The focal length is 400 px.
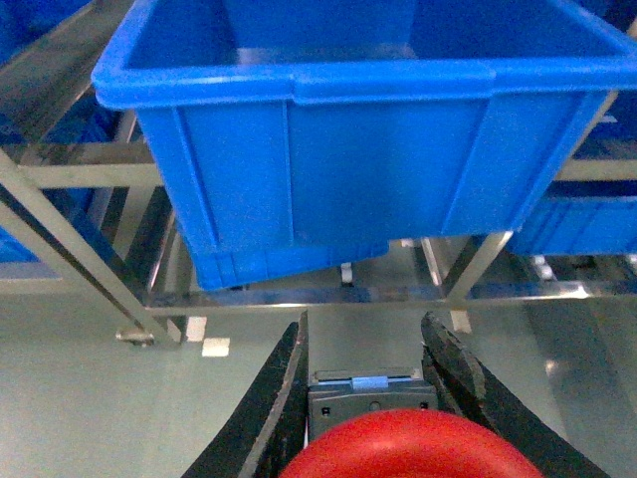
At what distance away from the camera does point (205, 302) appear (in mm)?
830

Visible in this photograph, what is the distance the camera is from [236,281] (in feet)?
2.73

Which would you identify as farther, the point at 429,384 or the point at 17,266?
the point at 17,266

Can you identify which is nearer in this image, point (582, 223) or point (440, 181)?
point (440, 181)

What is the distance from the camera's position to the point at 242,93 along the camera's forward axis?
0.23 metres

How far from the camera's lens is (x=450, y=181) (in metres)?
0.32

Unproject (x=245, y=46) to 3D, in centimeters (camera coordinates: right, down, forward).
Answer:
(-13.5, -33.6, 67.2)

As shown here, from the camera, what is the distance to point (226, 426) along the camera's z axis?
6.6 centimetres

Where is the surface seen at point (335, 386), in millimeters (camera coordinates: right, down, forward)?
(2, 32, 93)

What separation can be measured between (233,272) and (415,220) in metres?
0.54

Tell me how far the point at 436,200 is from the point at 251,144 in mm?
157

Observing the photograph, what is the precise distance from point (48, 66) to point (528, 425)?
29.92 inches

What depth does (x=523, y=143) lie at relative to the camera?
0.977ft

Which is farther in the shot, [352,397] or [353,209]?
[353,209]

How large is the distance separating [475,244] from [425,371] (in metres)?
0.65

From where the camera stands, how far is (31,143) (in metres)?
0.48

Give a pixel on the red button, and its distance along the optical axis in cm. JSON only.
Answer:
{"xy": [414, 454], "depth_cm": 6.1}

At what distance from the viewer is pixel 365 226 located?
34.9cm
